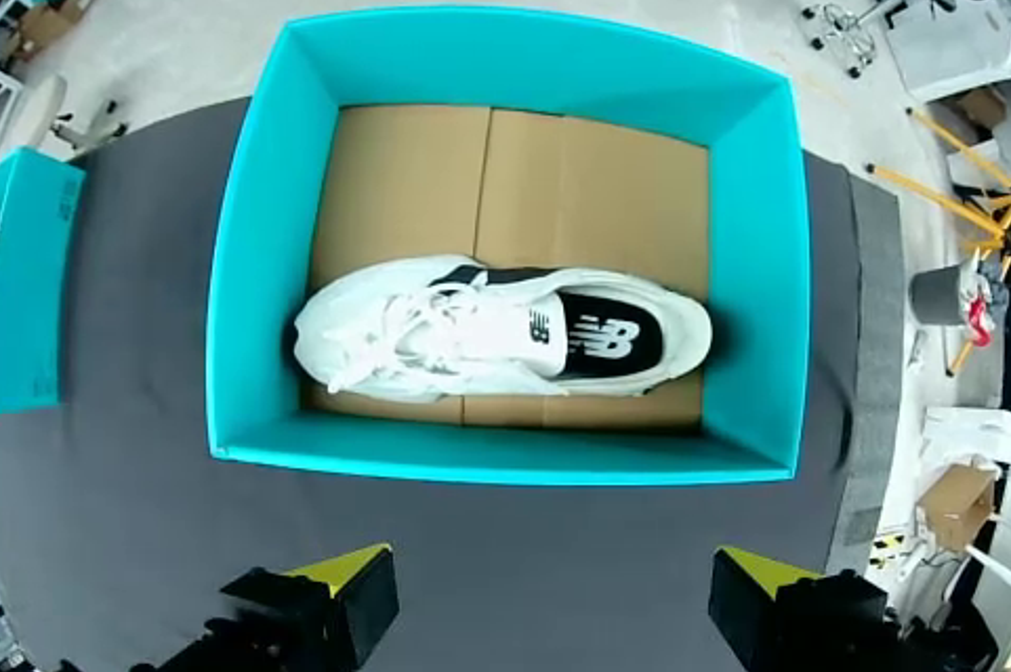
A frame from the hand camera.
<question>Suppose wrapping paper unrolled sideways across the frame reached the white sneaker near (419,328) first and the black insole near (614,337) second. Which edge, left or right, did it start at?</question>
<answer>left</answer>
<question>Suppose the black insole near (614,337) is dragged straight away from the white sneaker near (419,328). Which way does it move in the camera's view, left or right?</question>
<answer>right</answer>
